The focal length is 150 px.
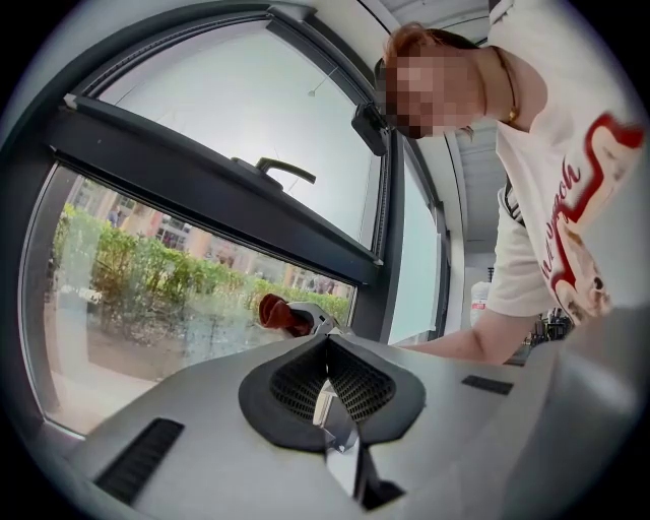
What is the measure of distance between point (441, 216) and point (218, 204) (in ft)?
8.898

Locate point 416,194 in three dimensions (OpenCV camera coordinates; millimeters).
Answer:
(785, -543, 1169)

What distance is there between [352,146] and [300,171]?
0.387 m

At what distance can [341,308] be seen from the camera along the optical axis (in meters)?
0.502

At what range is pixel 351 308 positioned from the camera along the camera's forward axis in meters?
0.508

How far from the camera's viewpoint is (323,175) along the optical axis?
16.51 inches

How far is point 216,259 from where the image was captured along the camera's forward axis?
0.272m

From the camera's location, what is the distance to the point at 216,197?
0.633 ft

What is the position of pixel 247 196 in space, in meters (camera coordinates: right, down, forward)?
(-0.128, -0.098, 0.224)

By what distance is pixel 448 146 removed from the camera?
125.1cm

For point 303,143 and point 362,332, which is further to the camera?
point 362,332

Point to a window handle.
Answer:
(271,166)

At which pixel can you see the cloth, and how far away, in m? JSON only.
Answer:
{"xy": [275, 313], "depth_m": 0.271}

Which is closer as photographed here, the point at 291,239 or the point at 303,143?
the point at 291,239

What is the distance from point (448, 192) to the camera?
5.941ft

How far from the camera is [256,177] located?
0.225m

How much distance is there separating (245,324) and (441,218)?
105.60 inches

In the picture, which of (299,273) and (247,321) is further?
(299,273)

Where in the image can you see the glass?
[153, 295]

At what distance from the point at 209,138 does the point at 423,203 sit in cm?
163.6
